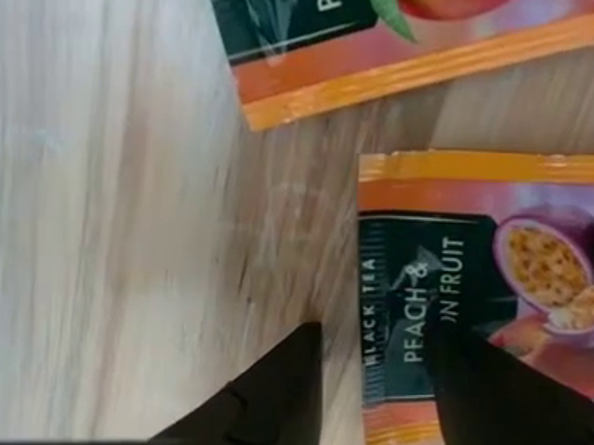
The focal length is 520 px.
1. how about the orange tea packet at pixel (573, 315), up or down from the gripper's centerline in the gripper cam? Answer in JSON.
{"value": "up"}
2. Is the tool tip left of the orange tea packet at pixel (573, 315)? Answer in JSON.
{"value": true}
